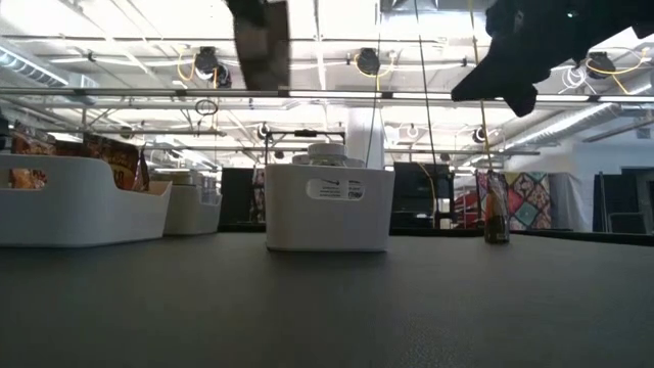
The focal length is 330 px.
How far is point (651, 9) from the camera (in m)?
0.34
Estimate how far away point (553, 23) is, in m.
0.31
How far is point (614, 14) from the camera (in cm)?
34.4
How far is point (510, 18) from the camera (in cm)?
39.2
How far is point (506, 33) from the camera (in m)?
0.42
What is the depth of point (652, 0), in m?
0.34
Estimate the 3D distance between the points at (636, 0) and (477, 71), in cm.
15.6
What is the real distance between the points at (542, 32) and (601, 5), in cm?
9.7
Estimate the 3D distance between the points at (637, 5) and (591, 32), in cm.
5.1
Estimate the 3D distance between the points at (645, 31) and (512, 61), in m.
0.15
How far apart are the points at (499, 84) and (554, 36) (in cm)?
6.8
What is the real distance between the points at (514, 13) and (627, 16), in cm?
10.6
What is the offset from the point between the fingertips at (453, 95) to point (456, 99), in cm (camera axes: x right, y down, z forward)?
0.3, 0.6, -0.2
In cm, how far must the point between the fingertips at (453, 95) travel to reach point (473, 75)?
3.1
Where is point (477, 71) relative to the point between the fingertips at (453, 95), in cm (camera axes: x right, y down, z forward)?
2.2, -2.4, -1.8
